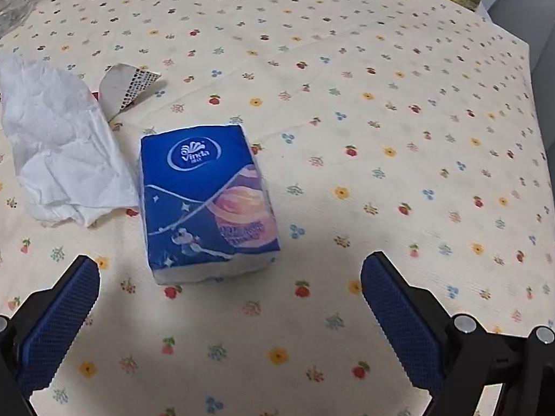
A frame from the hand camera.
Width across the blue tissue pack, please.
[1] 12.0cm
[2] 2.6cm
[3] 5.5cm
[4] 1.2cm
=> 3
camera to the blue tissue pack distance pls
[1] 25.3cm
[2] 46.8cm
[3] 13.7cm
[4] 7.4cm
=> 3
Depth reading at the torn silvery wrapper scrap?
[1] 9.0cm
[2] 2.0cm
[3] 19.0cm
[4] 4.3cm
=> 3
How far is the crumpled white tissue from me, looking through this camera?
[1] 9.2cm
[2] 13.5cm
=> 2
